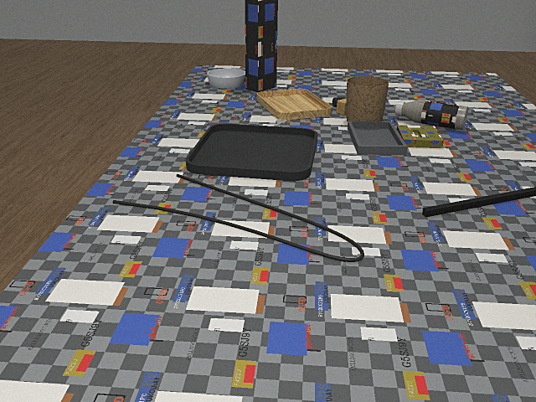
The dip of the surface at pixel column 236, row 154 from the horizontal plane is 0°.
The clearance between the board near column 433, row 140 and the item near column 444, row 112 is 3.1cm.
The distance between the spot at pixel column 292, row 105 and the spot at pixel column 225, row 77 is 28.9cm.
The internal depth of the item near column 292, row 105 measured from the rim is 1.4cm.
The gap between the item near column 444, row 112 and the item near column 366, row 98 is 2.5cm.
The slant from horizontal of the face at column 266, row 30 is 90°.
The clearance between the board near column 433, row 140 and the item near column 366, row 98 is 4.9cm.
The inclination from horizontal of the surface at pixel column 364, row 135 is 0°.
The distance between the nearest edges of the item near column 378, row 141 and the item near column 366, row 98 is 0.9cm.
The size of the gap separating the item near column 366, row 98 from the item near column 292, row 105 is 3.9cm.
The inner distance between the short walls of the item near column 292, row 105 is 16.6cm.
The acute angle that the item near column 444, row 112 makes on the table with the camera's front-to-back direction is 62°.
